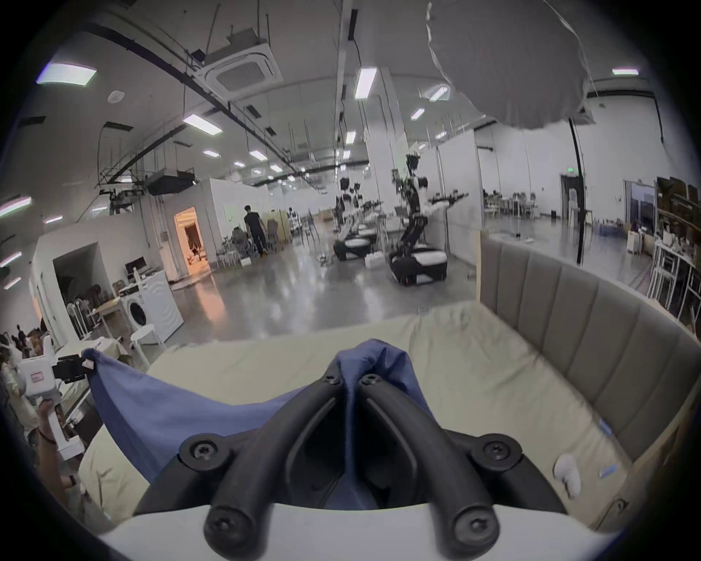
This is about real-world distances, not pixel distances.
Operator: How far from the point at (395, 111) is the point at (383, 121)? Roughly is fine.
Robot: Roughly 49 cm.
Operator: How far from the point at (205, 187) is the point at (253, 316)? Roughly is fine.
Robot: Roughly 602 cm.
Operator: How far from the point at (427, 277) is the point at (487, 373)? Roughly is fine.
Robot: Roughly 193 cm.
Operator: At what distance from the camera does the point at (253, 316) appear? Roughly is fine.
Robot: About 246 cm.
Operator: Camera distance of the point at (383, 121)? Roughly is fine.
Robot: Roughly 481 cm from the viewpoint.
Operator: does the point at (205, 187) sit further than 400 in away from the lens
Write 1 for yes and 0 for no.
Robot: 0
